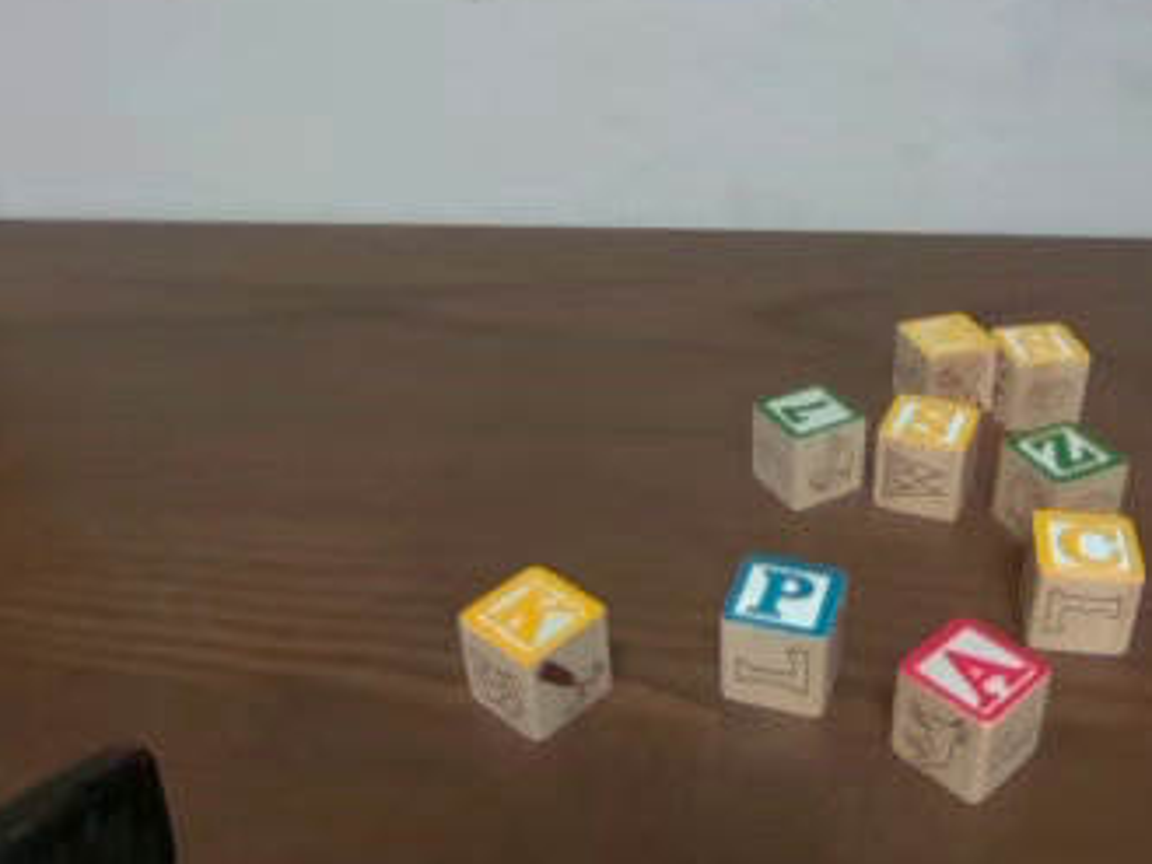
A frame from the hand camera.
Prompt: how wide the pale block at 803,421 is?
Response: 0.038 m.

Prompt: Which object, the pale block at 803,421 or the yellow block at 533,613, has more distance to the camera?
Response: The pale block.

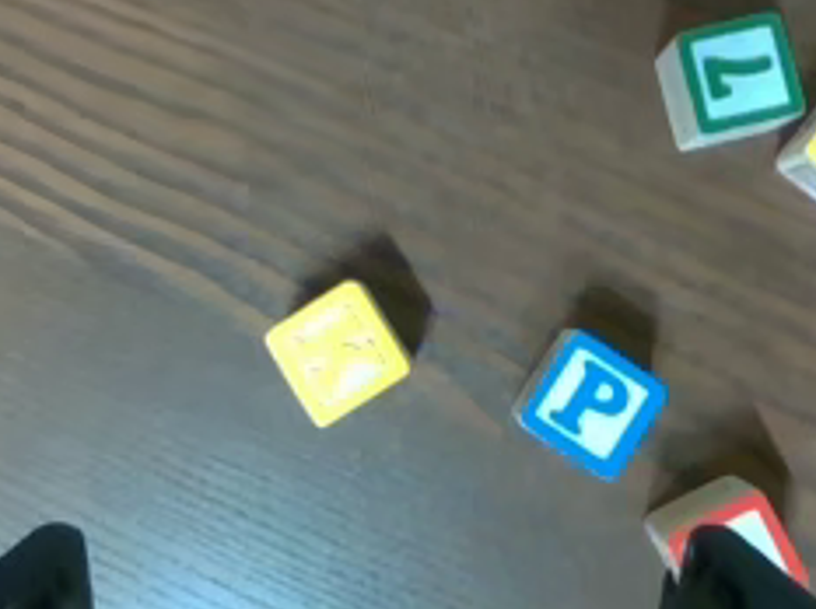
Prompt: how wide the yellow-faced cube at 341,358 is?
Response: 0.032 m.

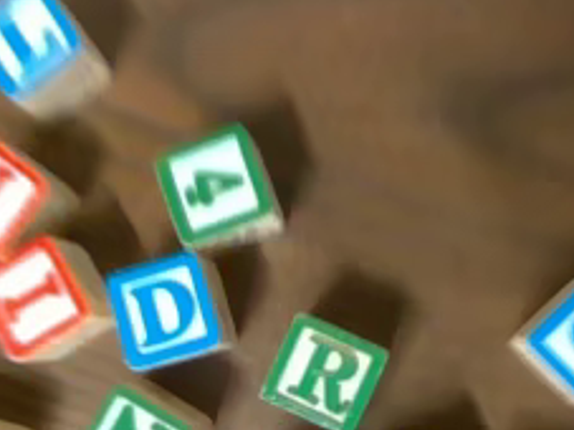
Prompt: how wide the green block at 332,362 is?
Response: 0.030 m.

